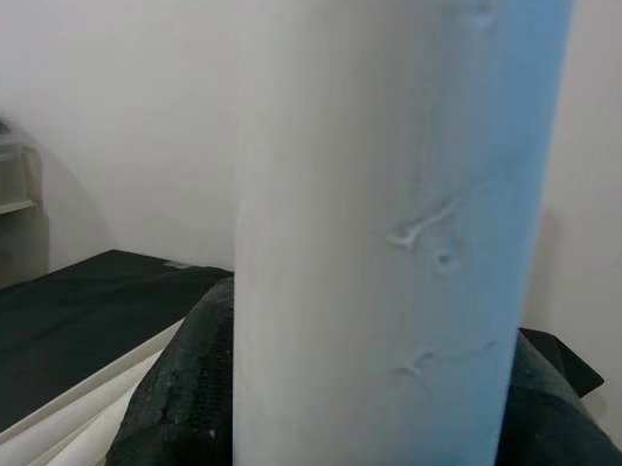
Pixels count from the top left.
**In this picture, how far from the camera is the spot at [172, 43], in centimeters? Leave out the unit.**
79

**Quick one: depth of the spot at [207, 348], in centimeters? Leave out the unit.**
7

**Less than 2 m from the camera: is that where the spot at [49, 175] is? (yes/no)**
Yes.

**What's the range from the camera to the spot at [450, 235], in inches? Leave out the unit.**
2

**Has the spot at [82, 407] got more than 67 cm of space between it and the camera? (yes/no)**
No.

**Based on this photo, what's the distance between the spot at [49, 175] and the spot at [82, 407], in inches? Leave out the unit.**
24

